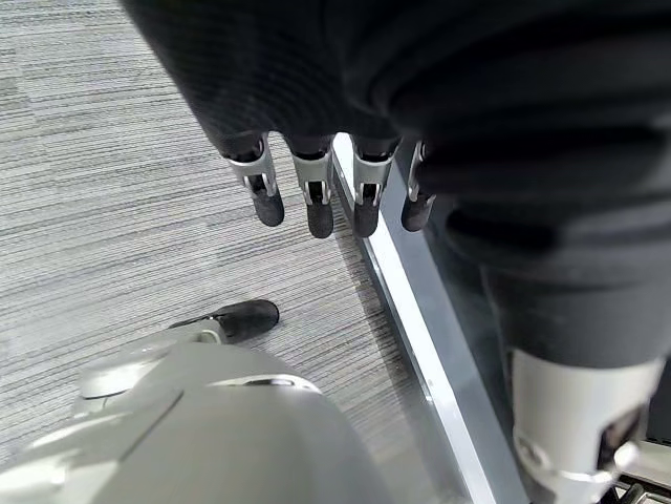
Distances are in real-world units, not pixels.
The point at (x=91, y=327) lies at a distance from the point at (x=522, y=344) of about 23.0 inches.
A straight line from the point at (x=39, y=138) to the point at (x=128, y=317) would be 11.5 inches long.
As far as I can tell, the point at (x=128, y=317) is 19.6 inches from the camera.
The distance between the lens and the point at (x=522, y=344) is 2.6 inches.
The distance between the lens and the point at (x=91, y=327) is 19.0 inches.
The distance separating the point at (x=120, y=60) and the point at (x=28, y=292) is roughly 14.8 inches.
